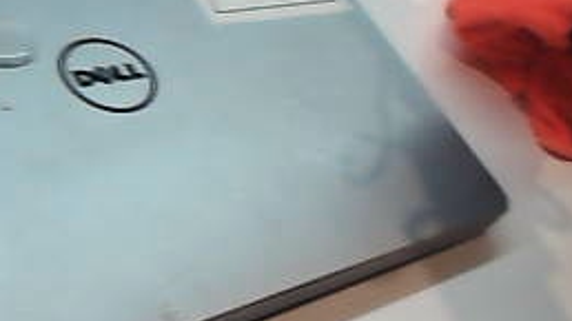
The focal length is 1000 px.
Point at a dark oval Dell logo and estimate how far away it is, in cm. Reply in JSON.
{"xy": [105, 74], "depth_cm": 40.7}
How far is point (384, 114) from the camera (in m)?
0.473
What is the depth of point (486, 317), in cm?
44.2
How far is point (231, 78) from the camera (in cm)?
44.1
